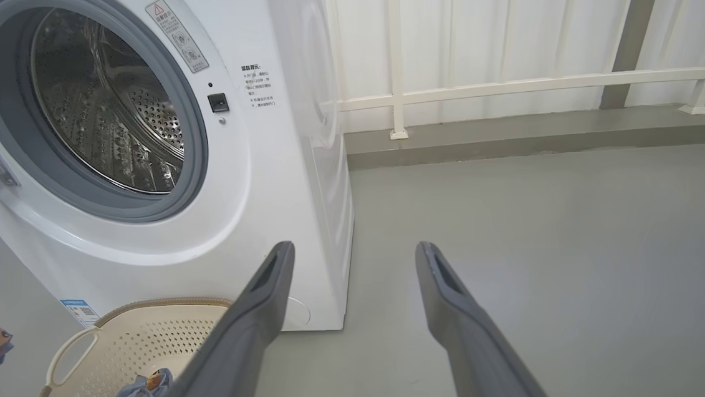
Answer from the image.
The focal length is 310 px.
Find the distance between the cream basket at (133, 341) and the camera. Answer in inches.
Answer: 21.5 in
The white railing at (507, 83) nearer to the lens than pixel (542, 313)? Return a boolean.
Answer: False
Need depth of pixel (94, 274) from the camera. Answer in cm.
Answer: 52.1 cm
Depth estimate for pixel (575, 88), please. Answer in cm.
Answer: 117.0 cm
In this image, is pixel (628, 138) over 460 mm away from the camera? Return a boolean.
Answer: True
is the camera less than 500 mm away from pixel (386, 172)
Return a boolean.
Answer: False
